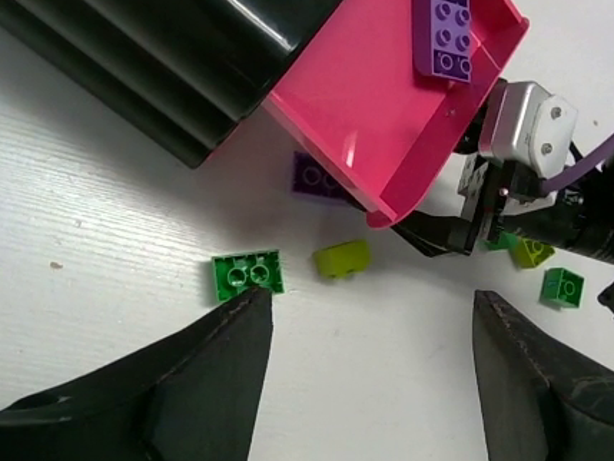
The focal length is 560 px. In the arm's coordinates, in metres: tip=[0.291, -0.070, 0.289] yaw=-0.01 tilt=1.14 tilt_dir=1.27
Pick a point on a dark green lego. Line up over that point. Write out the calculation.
Dark green lego: at (236, 272)
Spot straight below the gripper: (171, 320)
Gap right in the picture ≈ 0.039 m
Gap up in the picture ≈ 0.034 m
Picture right, in the arm's axes = (cos(yaw), sin(yaw)) = (cos(-0.01), sin(-0.01)) = (1.000, -0.010)
Picture up, in the arm's axes = (-sin(yaw), cos(yaw)) = (0.010, 1.000)
Move = gap right · picture right + gap up · picture up = 0.039 · (1.000, -0.010) + 0.034 · (0.010, 1.000) = (0.039, 0.034) m
Goal = tip + move = (0.291, -0.070) + (0.039, 0.034) = (0.330, -0.036) m
Length of the move = √(0.039² + 0.034²) = 0.052 m
Lined up to begin with (within 0.02 m)? 0.052 ≥ 0.02, so no
